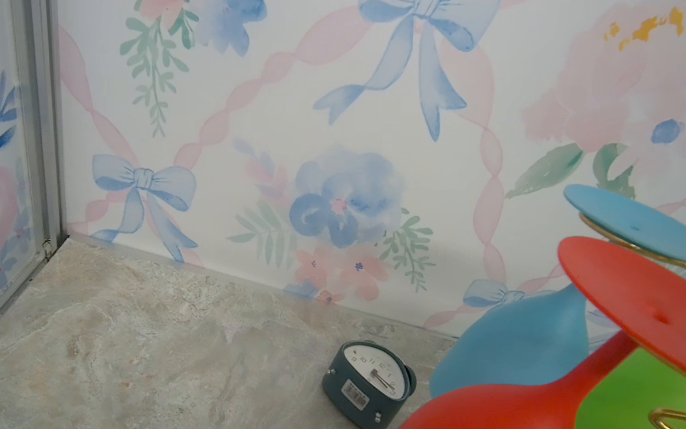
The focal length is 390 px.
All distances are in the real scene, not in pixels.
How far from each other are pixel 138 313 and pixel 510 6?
0.519 meters

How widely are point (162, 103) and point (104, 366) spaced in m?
0.300

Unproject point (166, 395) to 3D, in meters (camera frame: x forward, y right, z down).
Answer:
(0.368, -0.183, 0.177)

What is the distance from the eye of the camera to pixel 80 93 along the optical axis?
45.3cm

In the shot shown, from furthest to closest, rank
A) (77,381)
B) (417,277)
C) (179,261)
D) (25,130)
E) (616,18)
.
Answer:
(417,277) > (179,261) > (616,18) > (25,130) > (77,381)

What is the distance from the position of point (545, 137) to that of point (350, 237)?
0.256 meters

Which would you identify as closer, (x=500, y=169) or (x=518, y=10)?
(x=518, y=10)

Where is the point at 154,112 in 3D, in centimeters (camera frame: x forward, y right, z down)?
(47.5, -23.7, -11.9)

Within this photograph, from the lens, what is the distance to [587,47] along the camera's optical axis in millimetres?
515

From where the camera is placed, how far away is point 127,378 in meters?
0.363

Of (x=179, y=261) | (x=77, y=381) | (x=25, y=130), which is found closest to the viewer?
(x=77, y=381)

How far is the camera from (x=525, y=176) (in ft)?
1.880

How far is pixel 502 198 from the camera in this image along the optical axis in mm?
584

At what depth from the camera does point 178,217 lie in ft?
1.765

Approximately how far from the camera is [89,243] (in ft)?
1.640

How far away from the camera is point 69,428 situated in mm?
300

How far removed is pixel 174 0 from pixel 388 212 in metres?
0.355

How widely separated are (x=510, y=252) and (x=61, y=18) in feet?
2.100

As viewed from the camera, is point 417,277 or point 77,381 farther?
point 417,277

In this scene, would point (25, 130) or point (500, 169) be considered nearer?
point (25, 130)

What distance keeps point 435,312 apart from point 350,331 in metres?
0.165

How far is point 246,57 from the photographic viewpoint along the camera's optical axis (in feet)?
1.529

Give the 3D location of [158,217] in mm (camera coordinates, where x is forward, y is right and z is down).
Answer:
(536, -268, 4)
